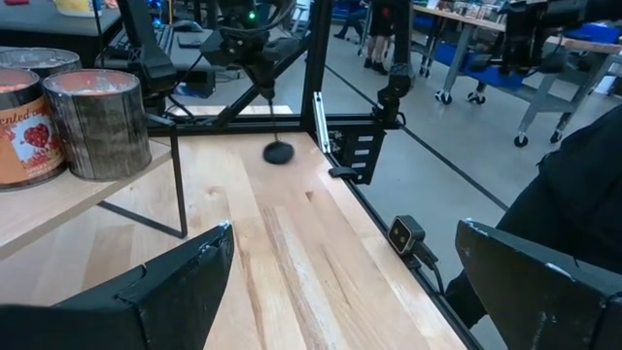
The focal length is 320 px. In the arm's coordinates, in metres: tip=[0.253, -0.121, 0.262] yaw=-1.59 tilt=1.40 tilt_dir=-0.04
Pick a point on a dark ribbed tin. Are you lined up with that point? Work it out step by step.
Dark ribbed tin: at (93, 95)
Where the gripper would land, going straight down: below the image
Offset right in the image ≈ -0.197 m
Offset up in the image ≈ 0.180 m
Image right, in the arm's axes = (cos(yaw), sin(yaw)) = (cos(-1.59), sin(-1.59)) = (-0.019, -1.000)
Image up, in the arm's axes = (-sin(yaw), cos(yaw)) = (1.000, -0.019)
Move = offset right × image right + offset up × image up = -0.197 × (-0.019, -1.000) + 0.180 × (1.000, -0.019) = (0.184, 0.194) m
Goal = tip + move = (0.253, -0.121) + (0.184, 0.194) = (0.437, 0.073) m
Length of the move = √(0.184² + 0.194²) = 0.267 m
Lined up (within 0.02 m)? 0.267 ≥ 0.02, so no
